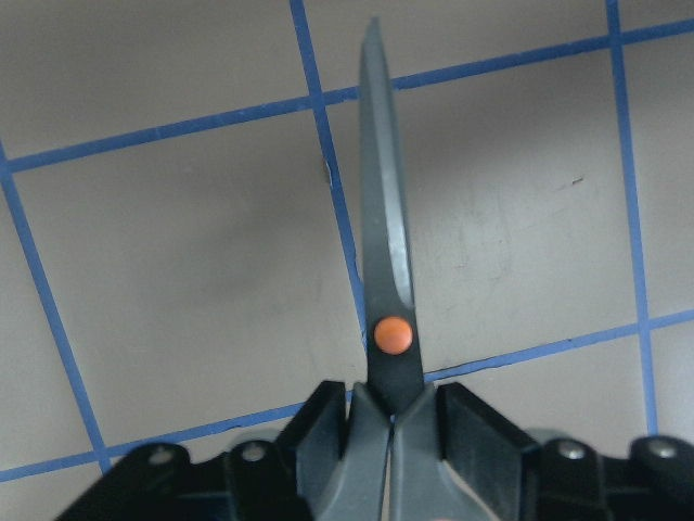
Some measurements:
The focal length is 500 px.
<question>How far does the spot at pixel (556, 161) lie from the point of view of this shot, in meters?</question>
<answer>0.409 m.</answer>
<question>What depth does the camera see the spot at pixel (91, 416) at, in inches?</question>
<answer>16.2 in.</answer>
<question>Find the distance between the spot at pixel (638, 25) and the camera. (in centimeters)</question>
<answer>39.8 cm.</answer>
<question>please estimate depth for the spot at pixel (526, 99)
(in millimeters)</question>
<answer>400 mm.</answer>
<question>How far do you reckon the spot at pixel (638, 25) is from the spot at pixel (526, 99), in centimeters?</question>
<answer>10.7 cm.</answer>
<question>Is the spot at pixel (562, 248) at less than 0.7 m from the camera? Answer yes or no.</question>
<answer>Yes.</answer>
